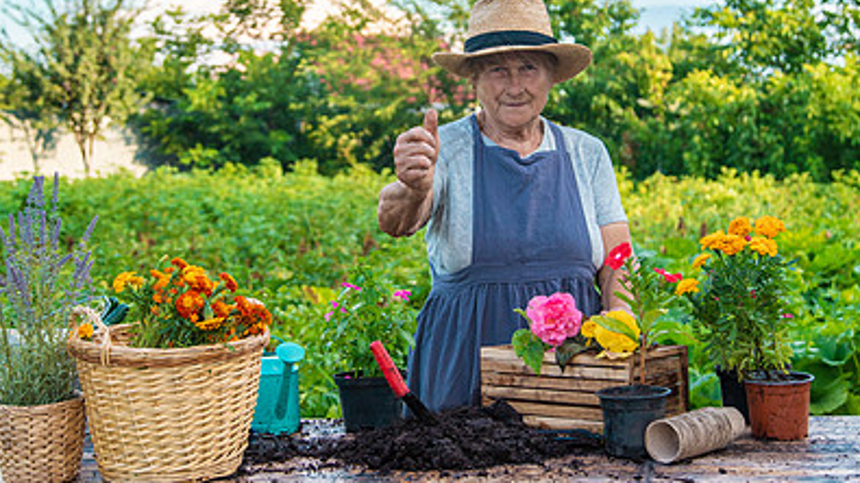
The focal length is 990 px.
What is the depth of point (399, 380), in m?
1.936
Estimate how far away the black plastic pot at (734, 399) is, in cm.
208.8
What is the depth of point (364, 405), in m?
2.125
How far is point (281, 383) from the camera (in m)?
2.115
